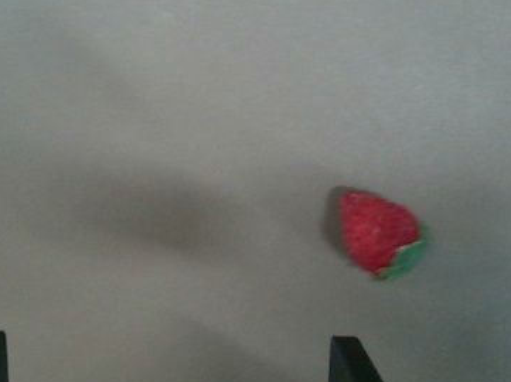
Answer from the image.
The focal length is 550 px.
**For my lab report, what is the width of the small red strawberry? Use millimeters. Roughly is fine.**
36mm

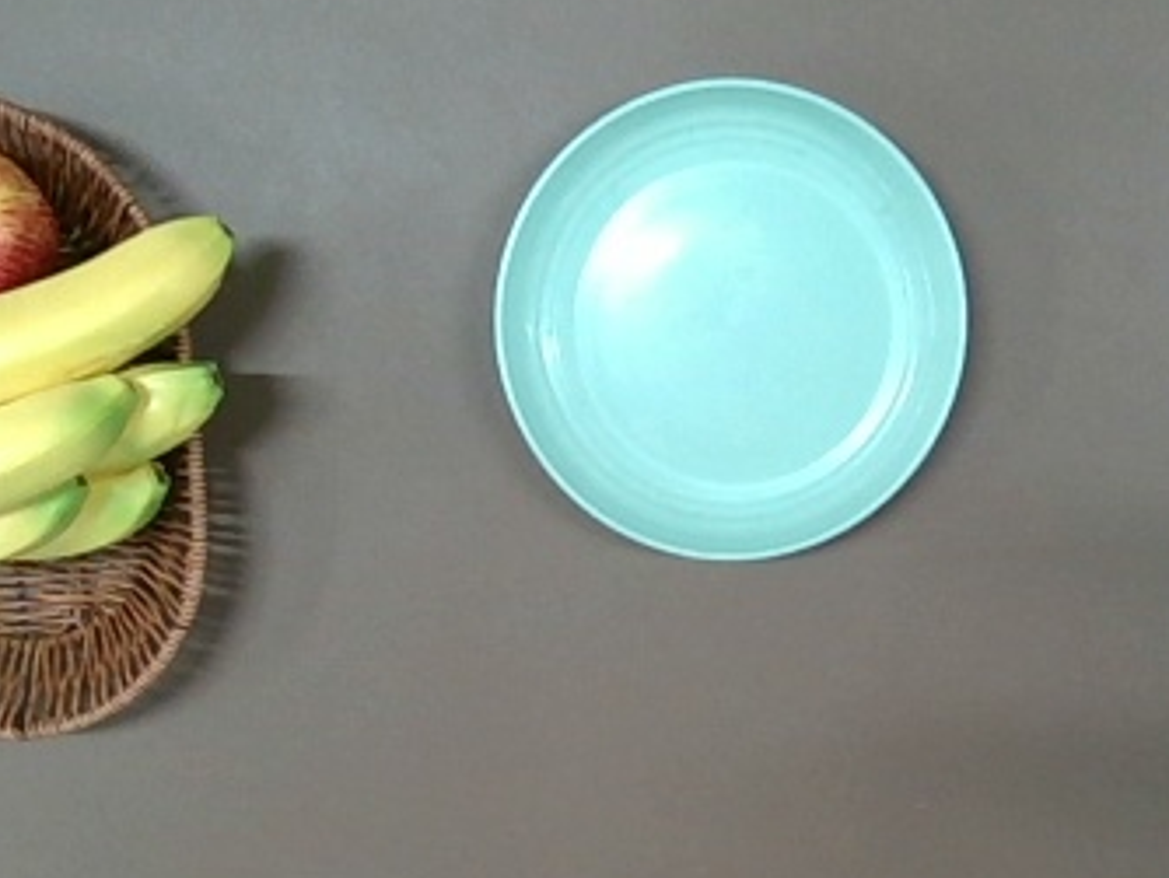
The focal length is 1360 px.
**For my lab report, what is the width of the pale mint-green plate? Use millimeters. Roughly is fine.**
197mm

